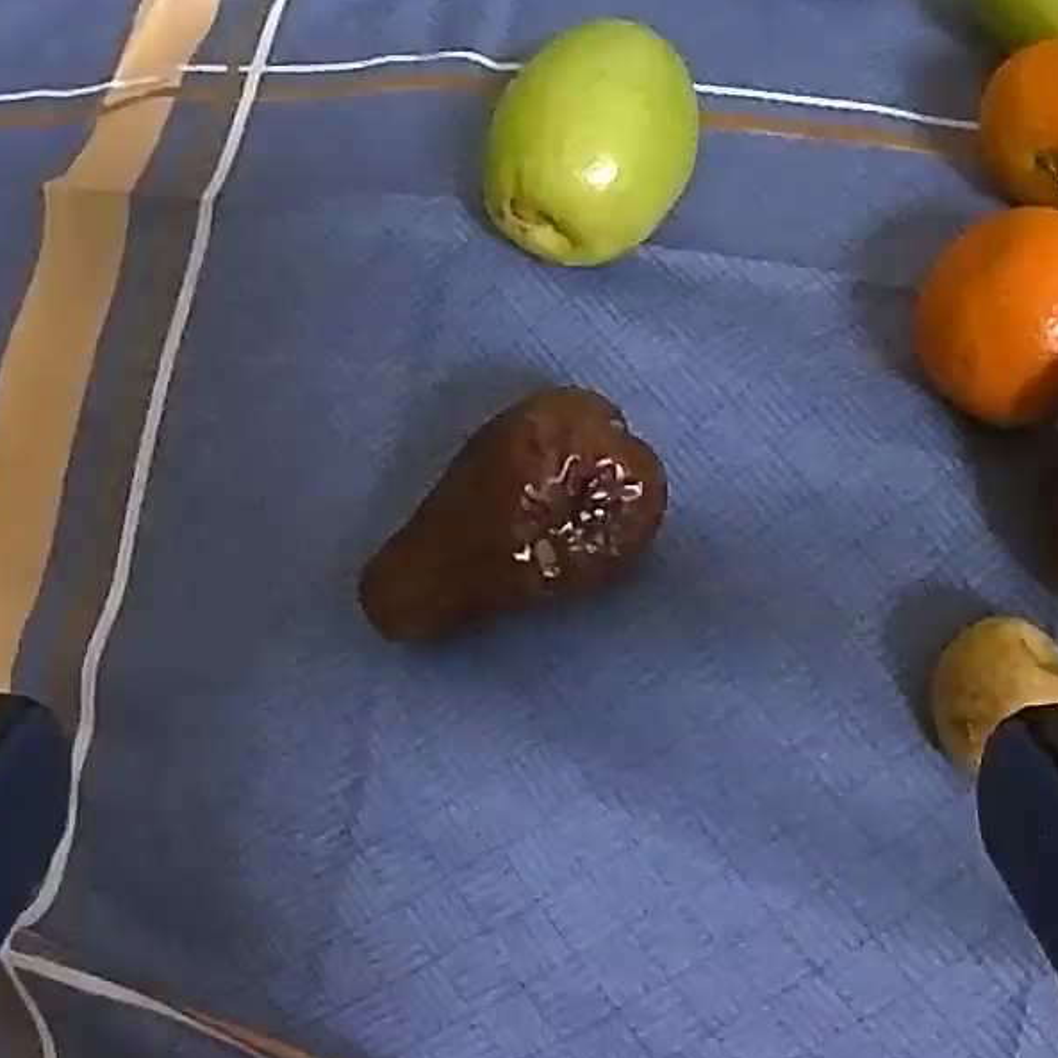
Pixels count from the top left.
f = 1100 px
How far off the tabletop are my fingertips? I'd estimate 5.4 cm.
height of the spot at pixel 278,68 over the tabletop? Its height is 0.0 cm.
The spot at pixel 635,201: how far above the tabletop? It's 1.9 cm up.
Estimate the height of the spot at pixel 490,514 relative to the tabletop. Its height is 2.3 cm.
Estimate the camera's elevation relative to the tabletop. It's 18.4 cm up.
